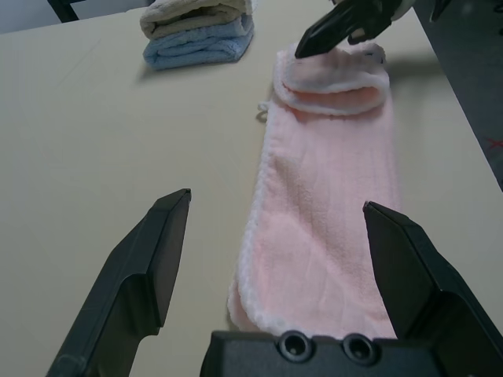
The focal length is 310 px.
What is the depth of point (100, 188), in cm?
32.0
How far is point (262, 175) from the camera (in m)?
0.259
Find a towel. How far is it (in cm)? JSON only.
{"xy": [304, 274], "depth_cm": 20.3}
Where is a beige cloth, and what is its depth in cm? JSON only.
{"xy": [167, 17], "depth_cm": 41.3}
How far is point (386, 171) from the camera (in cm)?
24.7
